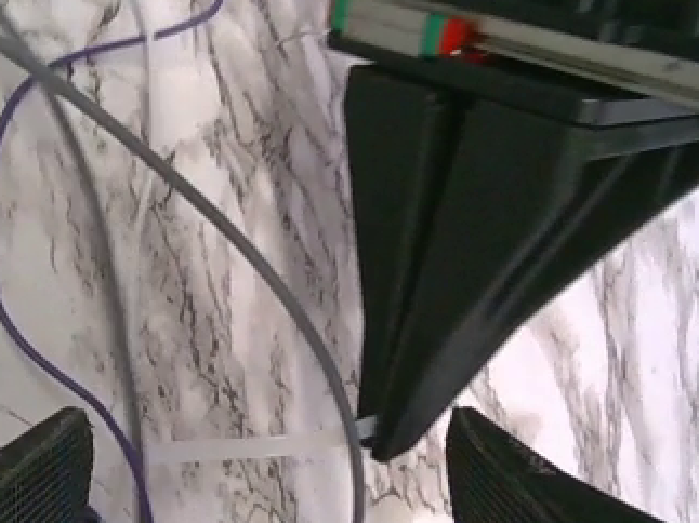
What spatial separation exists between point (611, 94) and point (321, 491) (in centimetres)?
15.2

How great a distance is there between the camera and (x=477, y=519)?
129mm

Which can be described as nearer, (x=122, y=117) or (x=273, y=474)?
(x=122, y=117)

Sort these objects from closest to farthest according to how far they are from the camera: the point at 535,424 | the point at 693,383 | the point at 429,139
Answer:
1. the point at 429,139
2. the point at 535,424
3. the point at 693,383

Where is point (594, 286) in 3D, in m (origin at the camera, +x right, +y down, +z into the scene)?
(0.112, 0.012, 0.401)

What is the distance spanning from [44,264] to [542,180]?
11.3 centimetres

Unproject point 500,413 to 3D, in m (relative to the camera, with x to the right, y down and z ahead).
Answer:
(0.058, 0.060, 0.332)

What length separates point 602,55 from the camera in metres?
0.145

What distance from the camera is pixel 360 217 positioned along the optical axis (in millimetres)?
175

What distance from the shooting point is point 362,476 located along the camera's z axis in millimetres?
262

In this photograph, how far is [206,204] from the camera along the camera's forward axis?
225mm

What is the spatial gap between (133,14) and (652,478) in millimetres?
342

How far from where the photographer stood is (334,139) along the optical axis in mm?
274

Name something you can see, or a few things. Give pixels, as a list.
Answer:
- narrow white plastic zip tie (247, 450)

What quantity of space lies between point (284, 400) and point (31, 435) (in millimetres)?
123

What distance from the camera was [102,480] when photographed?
0.197 meters

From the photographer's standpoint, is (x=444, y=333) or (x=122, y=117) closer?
(x=444, y=333)

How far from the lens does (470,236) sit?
159 millimetres
